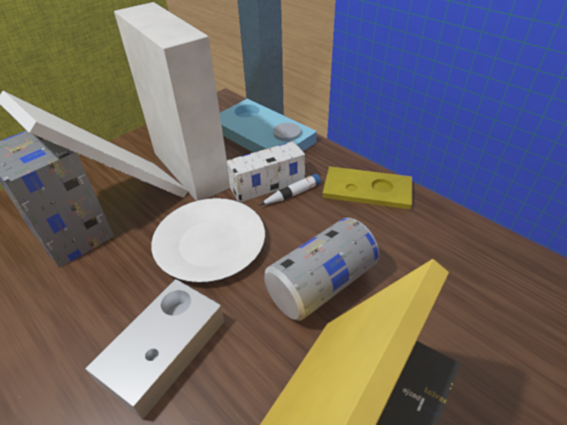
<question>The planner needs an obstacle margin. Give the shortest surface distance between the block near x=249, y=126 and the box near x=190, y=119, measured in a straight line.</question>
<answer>about 0.058 metres</answer>
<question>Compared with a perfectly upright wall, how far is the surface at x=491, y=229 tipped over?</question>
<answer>about 90 degrees</answer>
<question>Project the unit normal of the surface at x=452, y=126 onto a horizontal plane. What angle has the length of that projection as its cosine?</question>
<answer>about 0 degrees</answer>
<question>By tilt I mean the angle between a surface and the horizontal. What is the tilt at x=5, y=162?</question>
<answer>about 0 degrees</answer>
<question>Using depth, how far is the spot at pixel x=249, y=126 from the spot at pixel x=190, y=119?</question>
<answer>about 0.203 metres</answer>
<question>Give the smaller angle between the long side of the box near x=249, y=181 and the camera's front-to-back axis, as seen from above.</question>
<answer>about 66 degrees</answer>
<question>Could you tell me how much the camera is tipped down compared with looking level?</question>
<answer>about 44 degrees</answer>
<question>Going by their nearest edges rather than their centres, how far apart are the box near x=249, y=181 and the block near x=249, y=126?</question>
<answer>about 0.015 metres</answer>
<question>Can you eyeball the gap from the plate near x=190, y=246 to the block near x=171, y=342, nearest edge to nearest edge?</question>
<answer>about 0.012 metres</answer>
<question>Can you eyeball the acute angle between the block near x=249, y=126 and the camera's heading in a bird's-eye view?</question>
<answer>about 46 degrees</answer>
